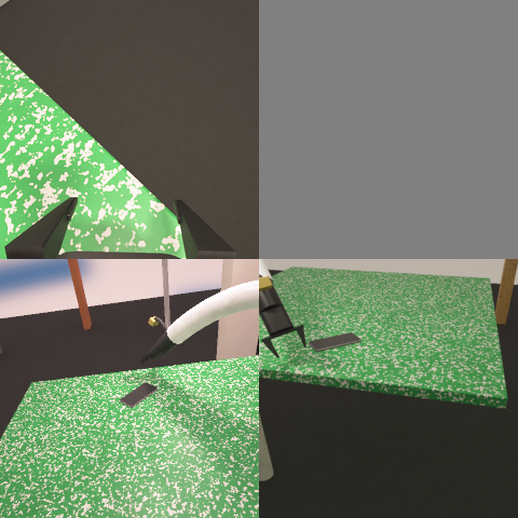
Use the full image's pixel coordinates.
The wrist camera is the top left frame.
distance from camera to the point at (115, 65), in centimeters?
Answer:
That's 146 cm.
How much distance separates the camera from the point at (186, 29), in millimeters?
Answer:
1491 mm or so.
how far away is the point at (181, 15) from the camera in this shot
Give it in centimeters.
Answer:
Maybe 156 cm.
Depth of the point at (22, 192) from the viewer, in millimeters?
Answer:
Depth: 217 mm.
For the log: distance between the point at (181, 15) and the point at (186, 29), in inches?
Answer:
About 6 in.
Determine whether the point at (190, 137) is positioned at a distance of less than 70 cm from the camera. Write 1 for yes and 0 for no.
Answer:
0
